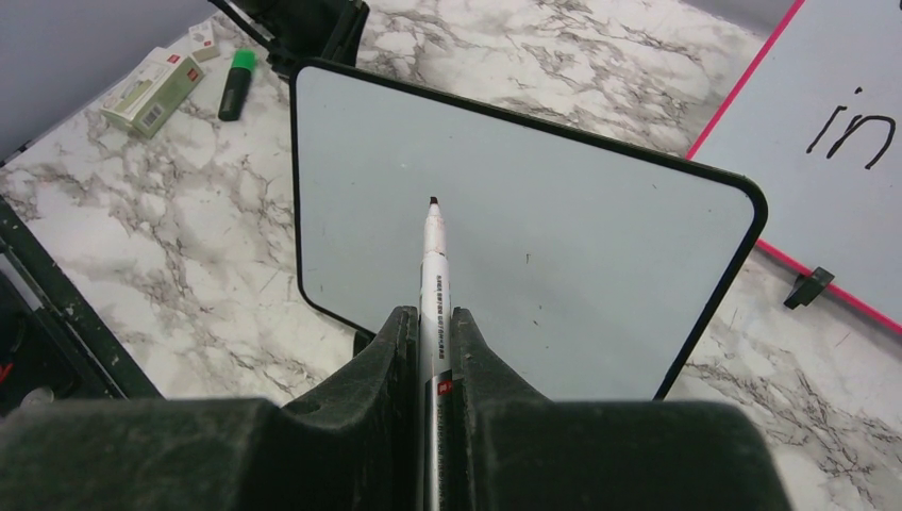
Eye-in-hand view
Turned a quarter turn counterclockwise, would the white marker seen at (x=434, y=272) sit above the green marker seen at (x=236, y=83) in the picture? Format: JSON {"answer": "yes"}
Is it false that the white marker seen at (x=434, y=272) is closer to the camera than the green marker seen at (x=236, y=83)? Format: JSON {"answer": "no"}
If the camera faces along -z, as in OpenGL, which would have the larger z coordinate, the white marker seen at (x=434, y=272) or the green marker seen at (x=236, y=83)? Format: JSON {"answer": "the white marker"}
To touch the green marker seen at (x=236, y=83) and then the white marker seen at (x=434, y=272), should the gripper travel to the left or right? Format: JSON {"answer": "right"}
